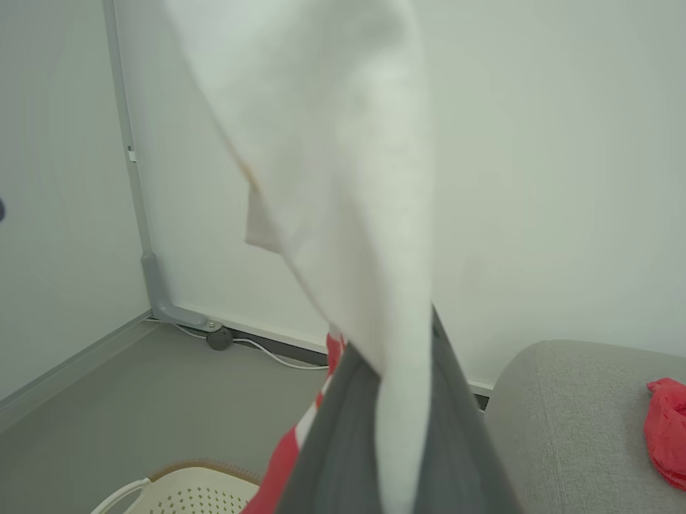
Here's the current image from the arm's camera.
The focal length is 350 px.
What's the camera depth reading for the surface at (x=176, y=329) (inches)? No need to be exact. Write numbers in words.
Thirty-seven inches
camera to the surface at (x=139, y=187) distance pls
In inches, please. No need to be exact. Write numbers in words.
Thirty-two inches
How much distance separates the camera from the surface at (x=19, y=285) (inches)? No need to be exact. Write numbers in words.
Twenty-five inches
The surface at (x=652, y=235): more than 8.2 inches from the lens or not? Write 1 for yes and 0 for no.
1
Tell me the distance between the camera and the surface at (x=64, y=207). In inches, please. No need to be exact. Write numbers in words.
Twenty-seven inches
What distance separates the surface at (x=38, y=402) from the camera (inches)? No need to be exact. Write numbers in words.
Twenty-eight inches
